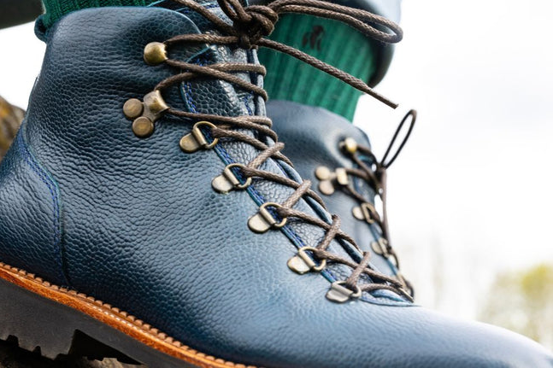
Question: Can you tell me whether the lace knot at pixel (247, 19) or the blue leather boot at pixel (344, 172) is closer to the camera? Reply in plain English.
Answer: Pretty sure it's the lace knot.

